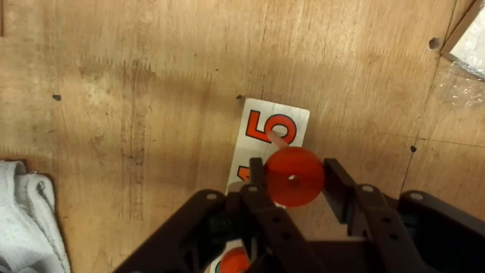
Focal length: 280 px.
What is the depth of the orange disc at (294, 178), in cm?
16.1
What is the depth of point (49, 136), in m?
0.23
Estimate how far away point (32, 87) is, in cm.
21.6
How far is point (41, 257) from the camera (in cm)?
23.7
